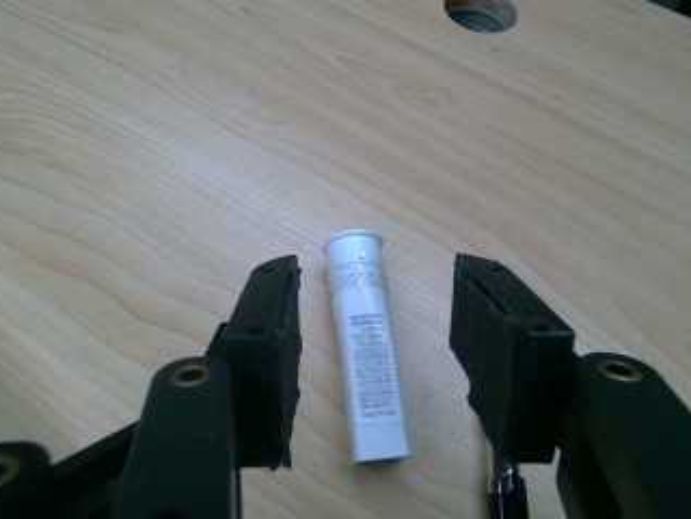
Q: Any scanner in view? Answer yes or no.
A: no
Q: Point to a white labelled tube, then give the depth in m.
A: 370,347, 0.175 meters
